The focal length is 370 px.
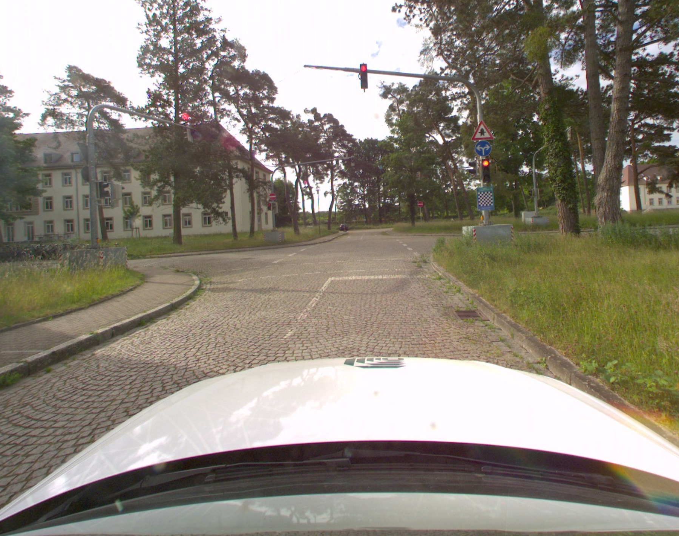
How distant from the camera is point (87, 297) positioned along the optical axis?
870 centimetres

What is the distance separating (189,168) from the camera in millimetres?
27106

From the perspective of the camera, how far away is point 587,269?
6.61 meters

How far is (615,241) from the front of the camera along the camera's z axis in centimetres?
921

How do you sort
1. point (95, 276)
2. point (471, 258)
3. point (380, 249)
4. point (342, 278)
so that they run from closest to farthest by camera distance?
1. point (471, 258)
2. point (342, 278)
3. point (95, 276)
4. point (380, 249)

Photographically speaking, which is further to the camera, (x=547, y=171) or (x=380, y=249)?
(x=380, y=249)

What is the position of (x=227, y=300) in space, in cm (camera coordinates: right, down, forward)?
(-242, 67, 844)

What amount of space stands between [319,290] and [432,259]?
5.05 m

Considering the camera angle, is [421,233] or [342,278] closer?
[342,278]

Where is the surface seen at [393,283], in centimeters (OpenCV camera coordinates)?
(137, 35, 907)

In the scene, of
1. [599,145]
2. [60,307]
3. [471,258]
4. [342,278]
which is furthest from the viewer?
[599,145]

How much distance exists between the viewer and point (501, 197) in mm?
40581

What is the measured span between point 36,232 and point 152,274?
5736 cm

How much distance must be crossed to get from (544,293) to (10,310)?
9069 millimetres

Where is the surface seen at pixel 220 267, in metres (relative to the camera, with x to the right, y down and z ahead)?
(-5.03, -0.10, 16.38)

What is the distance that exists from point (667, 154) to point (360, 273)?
126ft

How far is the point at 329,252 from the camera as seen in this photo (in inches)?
774

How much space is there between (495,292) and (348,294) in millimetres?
2945

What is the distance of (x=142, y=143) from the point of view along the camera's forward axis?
2720 cm

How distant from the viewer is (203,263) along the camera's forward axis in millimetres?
18522

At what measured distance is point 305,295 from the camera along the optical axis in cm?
799

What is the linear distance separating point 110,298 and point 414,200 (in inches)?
1469

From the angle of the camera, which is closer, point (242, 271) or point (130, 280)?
point (130, 280)
